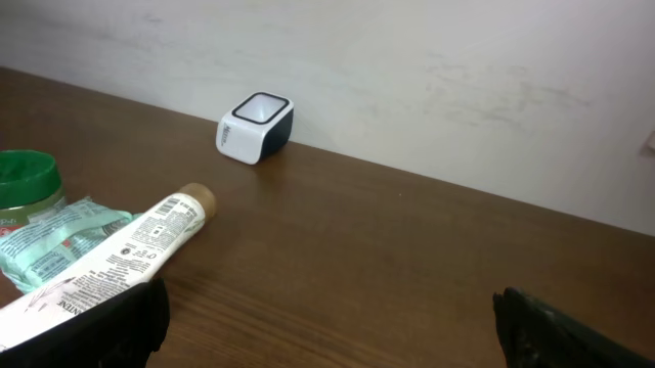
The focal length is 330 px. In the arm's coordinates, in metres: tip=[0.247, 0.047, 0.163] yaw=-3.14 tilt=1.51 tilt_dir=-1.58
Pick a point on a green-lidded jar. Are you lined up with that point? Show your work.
Green-lidded jar: pixel (33, 199)
Going straight down, the gripper lands: below the image
Offset right in the image ≈ -0.236 m
Offset up in the image ≈ 0.170 m
Image right, in the arm's axes = (cos(yaw), sin(yaw)) = (cos(-3.14), sin(-3.14)) = (-1.000, -0.002)
Image up, in the arm's axes = (-sin(yaw), cos(yaw)) = (0.002, -1.000)
Move = offset right × image right + offset up × image up = -0.236 × (-1.000, -0.002) + 0.170 × (0.002, -1.000) = (0.236, -0.170) m
Goal = tip + move = (0.247, 0.047) + (0.236, -0.170) = (0.483, -0.123) m
Distance to move = √(0.236² + (-0.170)²) = 0.291 m
Lined up (within 0.02 m)? 0.291 ≥ 0.02, so no
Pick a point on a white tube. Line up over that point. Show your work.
White tube: pixel (124, 262)
Going straight down, the gripper lands: below the image
Offset right in the image ≈ -0.153 m
Offset up in the image ≈ 0.147 m
Image right, in the arm's axes = (cos(yaw), sin(yaw)) = (cos(-3.14), sin(-3.14)) = (-1.000, -0.002)
Image up, in the arm's axes = (-sin(yaw), cos(yaw)) = (0.002, -1.000)
Move = offset right × image right + offset up × image up = -0.153 × (-1.000, -0.002) + 0.147 × (0.002, -1.000) = (0.153, -0.147) m
Goal = tip + move = (0.247, 0.047) + (0.153, -0.147) = (0.400, -0.100) m
Distance to move = √(0.153² + (-0.147)²) = 0.212 m
Lined up already (within 0.02 m)? 0.212 ≥ 0.02, so no
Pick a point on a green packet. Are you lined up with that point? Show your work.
Green packet: pixel (42, 248)
Going straight down, the gripper lands: below the image
Offset right in the image ≈ -0.214 m
Offset up in the image ≈ 0.142 m
Image right, in the arm's axes = (cos(yaw), sin(yaw)) = (cos(-3.14), sin(-3.14)) = (-1.000, -0.002)
Image up, in the arm's axes = (-sin(yaw), cos(yaw)) = (0.002, -1.000)
Move = offset right × image right + offset up × image up = -0.214 × (-1.000, -0.002) + 0.142 × (0.002, -1.000) = (0.214, -0.142) m
Goal = tip + move = (0.247, 0.047) + (0.214, -0.142) = (0.461, -0.095) m
Distance to move = √(0.214² + (-0.142)²) = 0.257 m
Lined up (within 0.02 m)? 0.257 ≥ 0.02, so no
